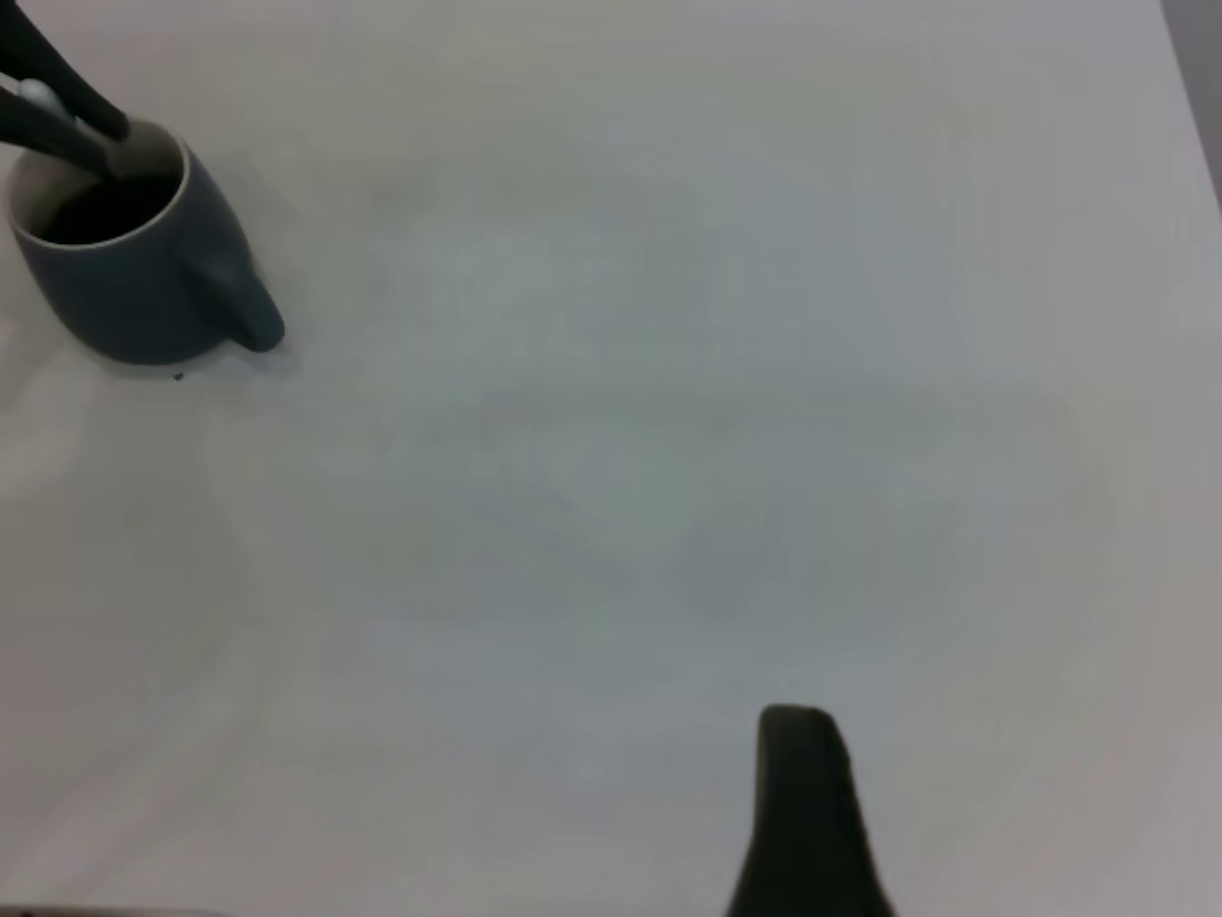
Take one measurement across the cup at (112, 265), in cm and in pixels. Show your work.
Physical span: about 8.8 cm
Opposite edges: (46, 295), (231, 213)
Apparent span = sqrt((231 - 46)^2 + (295 - 213)^2) = 202 px
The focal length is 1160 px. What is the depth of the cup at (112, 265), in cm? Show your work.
Distance from the camera = focal length * physical span / apparent span = 1160 * 8.8 / 202 = 50.5 cm
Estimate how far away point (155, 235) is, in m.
0.494
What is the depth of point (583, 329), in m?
0.565
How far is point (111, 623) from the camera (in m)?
0.489
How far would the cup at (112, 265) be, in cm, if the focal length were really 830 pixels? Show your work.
Distance from the camera = focal length * physical span / apparent span = 830 * 8.8 / 202 = 36.2 cm
